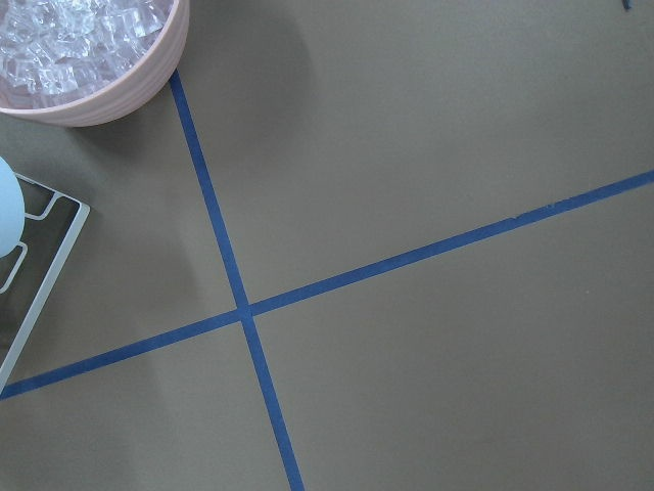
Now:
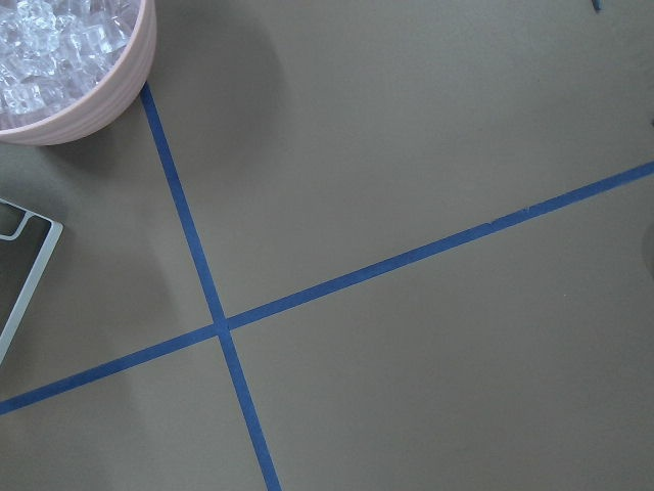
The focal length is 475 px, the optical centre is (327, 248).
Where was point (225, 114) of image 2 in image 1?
[253, 101]
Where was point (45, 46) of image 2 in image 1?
[80, 28]
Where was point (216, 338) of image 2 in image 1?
[239, 323]
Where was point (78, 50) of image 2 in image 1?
[112, 33]
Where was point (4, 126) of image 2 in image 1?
[36, 106]
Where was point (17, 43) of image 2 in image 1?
[52, 24]
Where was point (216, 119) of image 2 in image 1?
[244, 106]
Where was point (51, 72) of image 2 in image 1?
[85, 54]
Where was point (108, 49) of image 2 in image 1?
[142, 33]
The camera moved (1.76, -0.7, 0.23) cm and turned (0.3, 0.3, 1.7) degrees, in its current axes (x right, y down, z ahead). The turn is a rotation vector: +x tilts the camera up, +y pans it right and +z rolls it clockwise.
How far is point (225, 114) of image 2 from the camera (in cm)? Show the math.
Same point in image 1: (253, 101)
Lens distortion: small
Corrected for the turn = (253, 101) rotated by (-0.3, -0.3, -1.7) degrees = (246, 106)
Shift in x = 246 − 225 = 21 px
Pixels from centre = 246 − 327 = -81 px
Depth = (focal length × move right − pixels from centre × move ahead) ÷ shift = (475 × 1.76 − (-81) × 0.23) ÷ 21 = (836 − (-18.63)) ÷ 21 = 854.63 ÷ 21 = 40.7 cm
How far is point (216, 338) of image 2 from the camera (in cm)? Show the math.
Same point in image 1: (239, 323)
Lens distortion: small
Corrected for the turn = (239, 323) rotated by (-0.3, -0.3, -1.7) degrees = (239, 328)
Shift in x = 239 − 216 = 23 px
Pixels from centre = 239 − 327 = -88 px
Depth = (focal length × move right − pixels from centre × move ahead) ÷ shift = (475 × 1.76 − (-88) × 0.23) ÷ 23 = (836 − (-20.24)) ÷ 23 = 856.24 ÷ 23 = 37.2 cm
